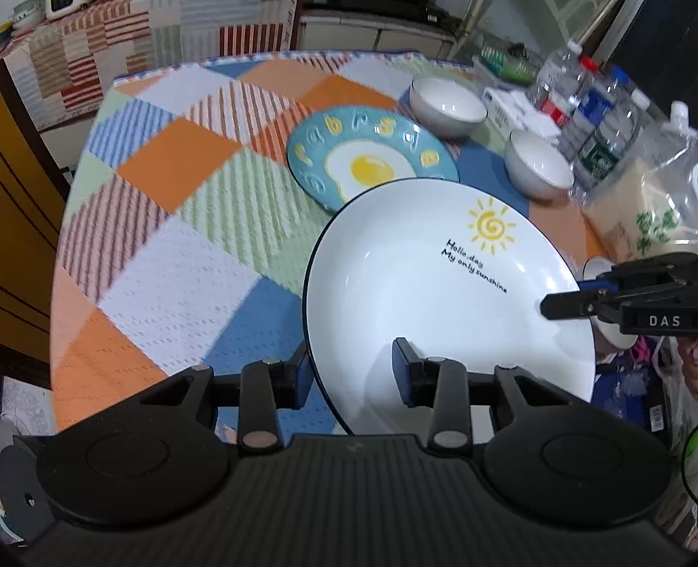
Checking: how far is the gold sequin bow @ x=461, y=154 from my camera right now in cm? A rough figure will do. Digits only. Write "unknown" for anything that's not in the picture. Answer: unknown
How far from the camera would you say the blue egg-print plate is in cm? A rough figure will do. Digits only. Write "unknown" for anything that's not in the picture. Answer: 38
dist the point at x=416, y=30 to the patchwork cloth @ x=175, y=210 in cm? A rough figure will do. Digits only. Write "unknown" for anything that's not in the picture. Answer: 139
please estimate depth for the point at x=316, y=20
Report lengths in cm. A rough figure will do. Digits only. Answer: 100
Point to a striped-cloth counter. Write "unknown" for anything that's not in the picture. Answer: x=131, y=44
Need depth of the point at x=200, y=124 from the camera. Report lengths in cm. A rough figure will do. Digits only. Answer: 37
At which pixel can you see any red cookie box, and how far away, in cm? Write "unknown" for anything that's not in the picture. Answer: unknown
